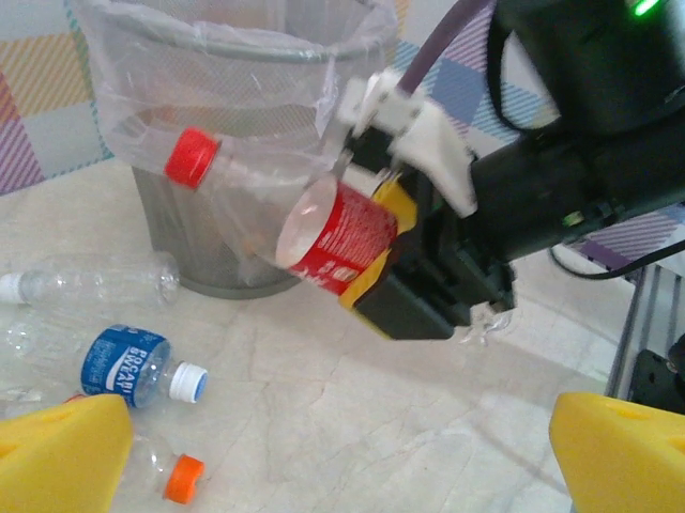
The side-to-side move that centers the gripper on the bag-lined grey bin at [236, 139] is 7.5 cm left.
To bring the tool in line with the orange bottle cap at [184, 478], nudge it left.
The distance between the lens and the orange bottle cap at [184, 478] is 30.0 cm.
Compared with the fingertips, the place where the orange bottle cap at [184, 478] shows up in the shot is lower.
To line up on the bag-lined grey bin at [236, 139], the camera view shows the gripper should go up.
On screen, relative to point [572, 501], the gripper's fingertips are higher.
